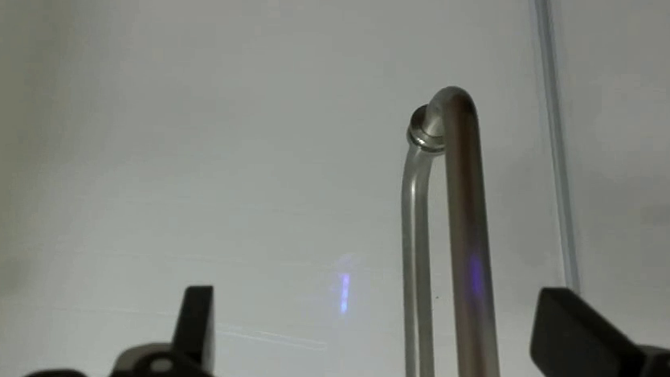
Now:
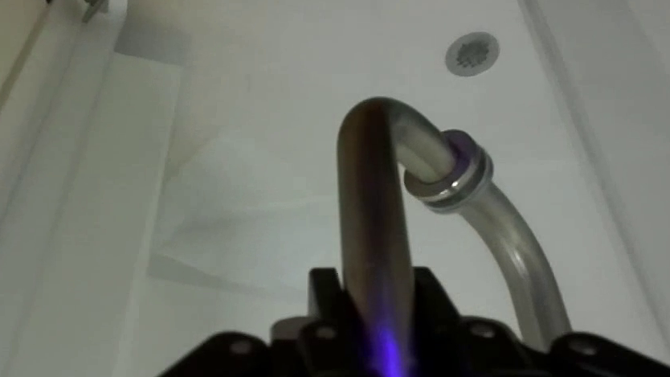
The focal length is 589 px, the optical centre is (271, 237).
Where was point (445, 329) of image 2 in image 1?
on the gripper
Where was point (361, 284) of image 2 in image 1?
moved
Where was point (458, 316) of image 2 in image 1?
on the gripper
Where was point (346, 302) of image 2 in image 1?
on the gripper
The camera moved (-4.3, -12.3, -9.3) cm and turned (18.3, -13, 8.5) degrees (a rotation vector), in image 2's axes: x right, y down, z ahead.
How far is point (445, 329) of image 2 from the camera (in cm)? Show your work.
Same point in image 1: it moves with the camera, so can't triangulate
Depth ≈ 13.4 cm
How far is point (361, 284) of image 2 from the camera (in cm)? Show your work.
Same point in image 1: it moved, so can't triangulate
Depth ≈ 14.3 cm
